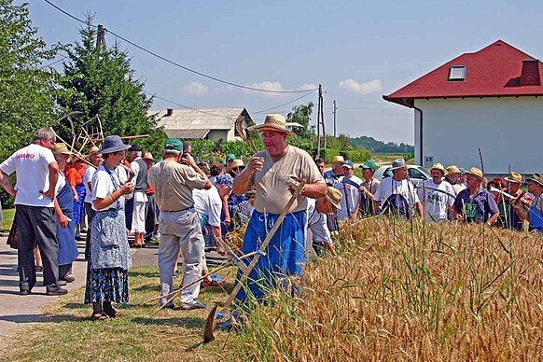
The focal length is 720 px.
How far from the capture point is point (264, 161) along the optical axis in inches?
263

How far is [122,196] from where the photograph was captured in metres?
7.54

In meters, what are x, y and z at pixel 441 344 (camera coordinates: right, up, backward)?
(0.88, -0.85, -3.82)

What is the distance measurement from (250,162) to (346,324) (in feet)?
8.22

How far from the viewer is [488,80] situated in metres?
39.2

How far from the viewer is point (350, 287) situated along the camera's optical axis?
5.01 meters

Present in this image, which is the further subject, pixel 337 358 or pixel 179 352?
pixel 179 352

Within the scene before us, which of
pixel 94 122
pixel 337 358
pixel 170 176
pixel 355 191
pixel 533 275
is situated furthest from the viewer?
pixel 94 122

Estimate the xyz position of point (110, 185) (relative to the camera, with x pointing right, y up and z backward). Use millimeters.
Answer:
(-1691, -45, -7459)

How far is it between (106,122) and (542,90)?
74.6 feet

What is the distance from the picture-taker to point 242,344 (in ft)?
16.9

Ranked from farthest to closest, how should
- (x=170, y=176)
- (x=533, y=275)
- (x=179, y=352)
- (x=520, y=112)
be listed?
(x=520, y=112) > (x=170, y=176) > (x=179, y=352) > (x=533, y=275)

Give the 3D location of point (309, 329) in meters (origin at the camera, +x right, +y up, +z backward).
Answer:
(0.23, -0.90, -4.40)

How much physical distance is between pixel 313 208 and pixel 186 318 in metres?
2.17

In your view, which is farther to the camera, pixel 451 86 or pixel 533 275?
pixel 451 86

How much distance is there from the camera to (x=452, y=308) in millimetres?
4204

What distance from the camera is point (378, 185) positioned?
11.9 meters

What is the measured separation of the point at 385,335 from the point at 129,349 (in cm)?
305

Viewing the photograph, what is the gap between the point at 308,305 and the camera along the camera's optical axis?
16.1ft

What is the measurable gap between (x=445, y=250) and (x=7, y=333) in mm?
4269

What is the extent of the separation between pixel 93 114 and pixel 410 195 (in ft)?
64.3

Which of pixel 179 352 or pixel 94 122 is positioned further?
pixel 94 122

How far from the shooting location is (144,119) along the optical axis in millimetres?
27649
